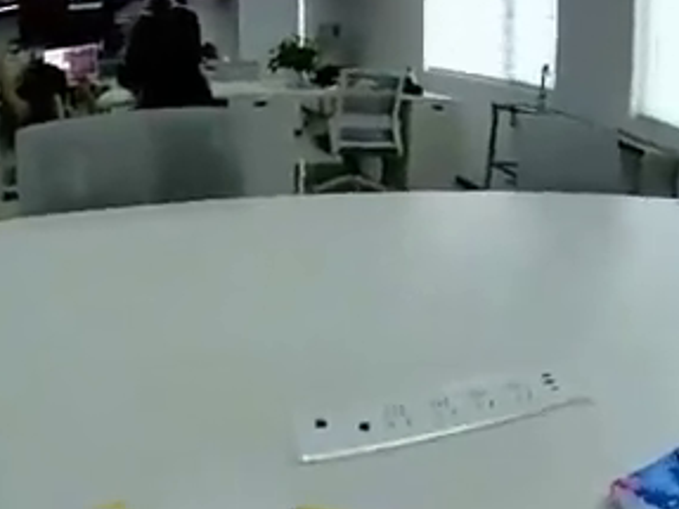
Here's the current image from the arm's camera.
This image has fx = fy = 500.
Estimate the depth separation of the spot at <557, 13> relative to the spot at <72, 252>.

~7.0ft.

Quick one: depth of the spot at <403, 31>?

~15.2ft.

Tell me the distance between the spot at <351, 403> and the spot at <393, 162>.

~10.4ft.

Report the depth value at the spot at <393, 162>.

~11.3ft.

camera to the spot at <498, 169> distance pls

~10.3ft.

